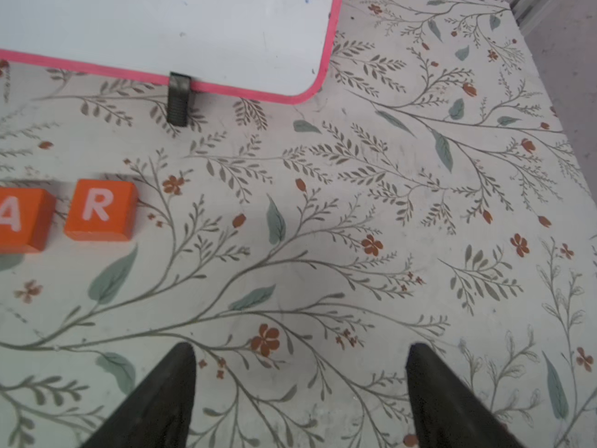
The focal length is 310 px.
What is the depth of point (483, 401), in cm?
18.9
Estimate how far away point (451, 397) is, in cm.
7.2
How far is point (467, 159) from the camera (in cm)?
27.2
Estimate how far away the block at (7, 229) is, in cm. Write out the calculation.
Actual size ≈ 3.2 cm
Edges: (7, 253), (9, 188)
Size in pixels = √((9 − 7)² + (253 − 188)²) = 65 px
Depth = focal length × actual size ÷ size in pixels = 310 × 3.2 ÷ 65 = 15.3 cm
